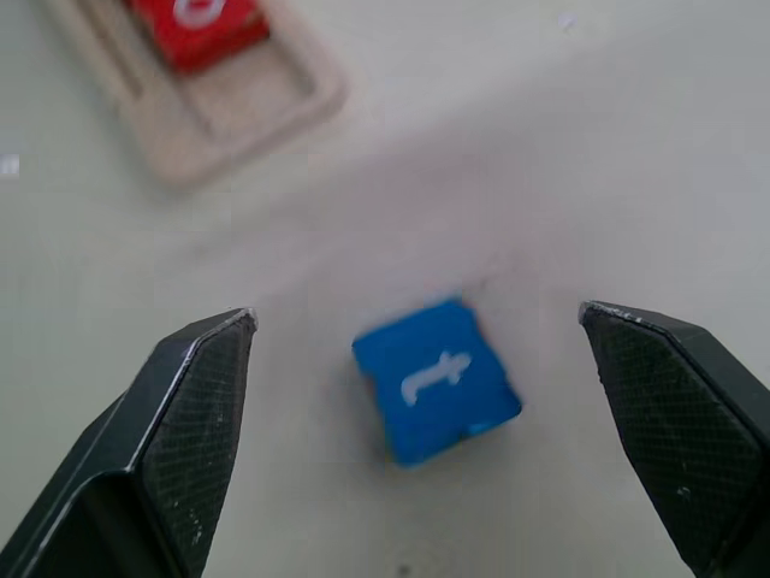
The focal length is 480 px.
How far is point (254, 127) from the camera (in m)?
0.138
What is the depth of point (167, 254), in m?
0.130
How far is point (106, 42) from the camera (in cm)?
14.9
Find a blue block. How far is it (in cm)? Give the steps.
Pixel: (442, 390)
Edges: (403, 319), (461, 438)
Size in the image = sqrt((461 - 403)^2 + (438 - 319)^2) = 132 px
Physical size: about 2.9 cm
Distance from the camera = focal length * physical size / size in the image = 480 * 2.9 / 132 = 10.5 cm
